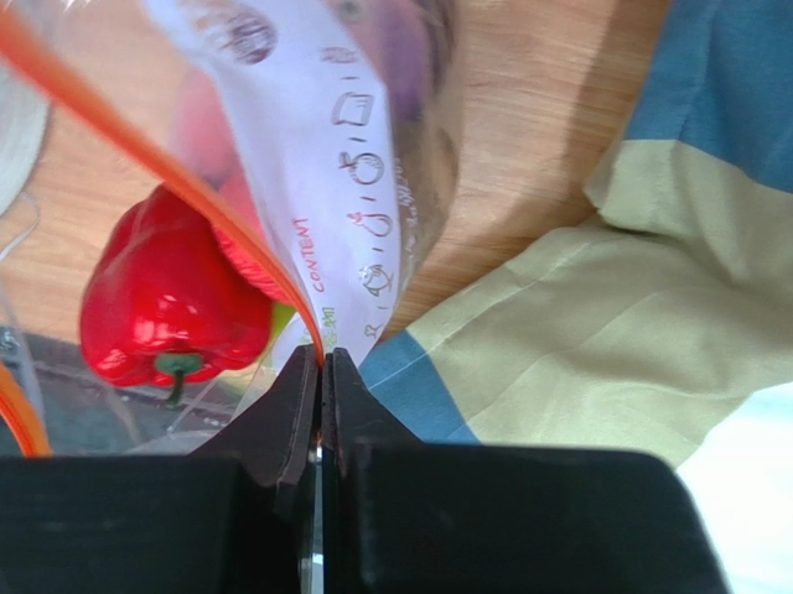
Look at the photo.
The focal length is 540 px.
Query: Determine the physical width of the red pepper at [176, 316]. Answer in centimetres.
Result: around 7.3 centimetres
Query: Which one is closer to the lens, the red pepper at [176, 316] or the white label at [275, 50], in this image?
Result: the white label
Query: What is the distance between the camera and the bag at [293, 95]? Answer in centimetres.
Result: around 13.6 centimetres
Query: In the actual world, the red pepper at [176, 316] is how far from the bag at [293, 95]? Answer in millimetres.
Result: around 106 millimetres
